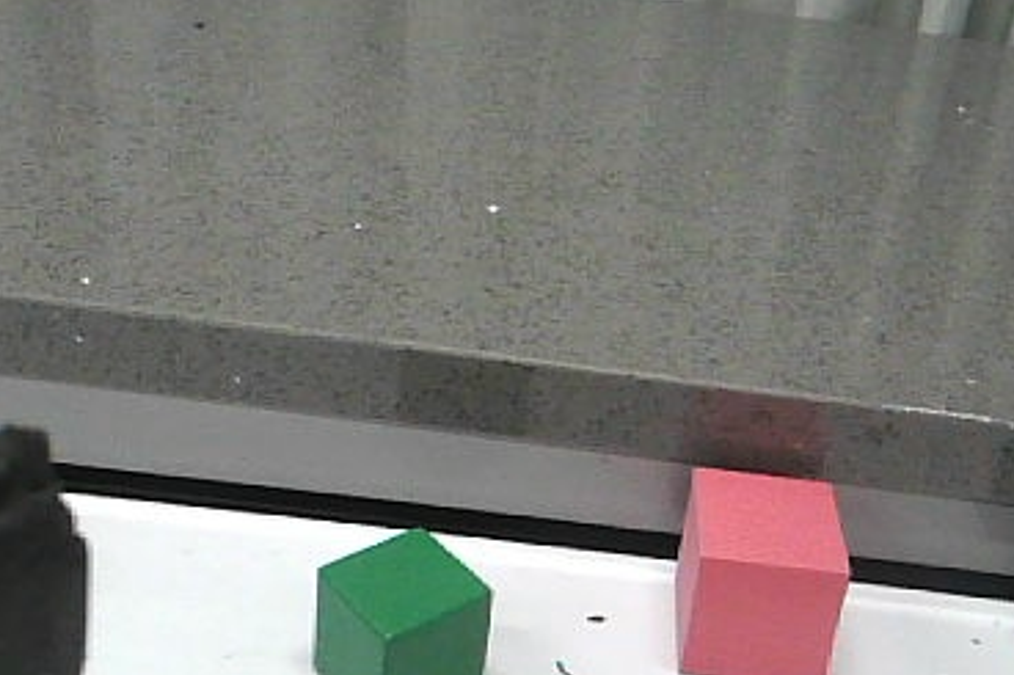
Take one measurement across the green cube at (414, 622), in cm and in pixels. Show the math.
Actual span ≈ 7.1 cm
Edges: (321, 671), (485, 586)
Span in the image = √((485 - 321)² + (671 - 586)²) = 185 px
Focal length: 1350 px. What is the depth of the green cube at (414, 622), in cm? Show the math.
Depth = focal length · actual span / span in the image = 1350 · 7.1 / 185 = 51.8 cm
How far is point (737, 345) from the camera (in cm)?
60.6
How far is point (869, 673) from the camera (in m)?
0.563
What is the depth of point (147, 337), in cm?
57.5
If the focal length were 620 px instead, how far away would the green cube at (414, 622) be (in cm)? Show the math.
Depth = focal length · actual span / span in the image = 620 · 7.1 / 185 = 23.8 cm
